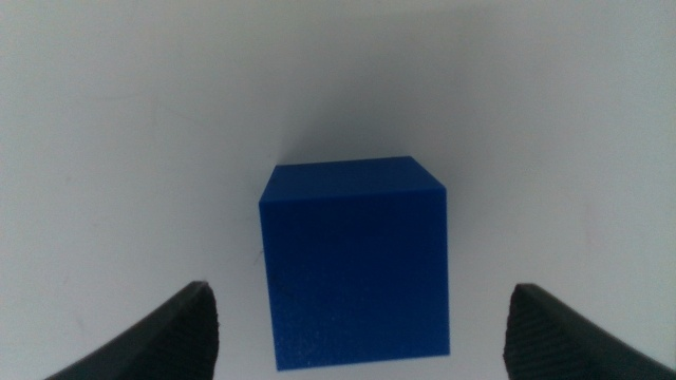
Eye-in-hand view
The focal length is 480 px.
I'd like the distance from the camera to the spot at (257,276). Give it in m. Tell me briefly.
Answer: Roughly 0.182 m.
Could you tell me how far apart the spot at (476,89) and the spot at (670,82) really are? Give it in m. Answer in a sentence.
Answer: It comes to 0.068 m.
how far is it the spot at (257,276) to the spot at (265,201)
Give it in m. Tell me briefly.
Answer: 0.064 m
which is deeper the spot at (670,82) or the spot at (437,287)
Answer in a sentence.
Answer: The spot at (670,82) lies farther out.
Is the spot at (318,26) more remote from the camera than the spot at (265,201)? Return a boolean.
Answer: True
Determine whether the spot at (443,316) is positioned at a distance of less than 0.3 m from the camera. Return a boolean.
Answer: True
What distance is the spot at (476,89) from the camera at? Give it in m. Tell me briefly.
Answer: Close to 0.167 m.
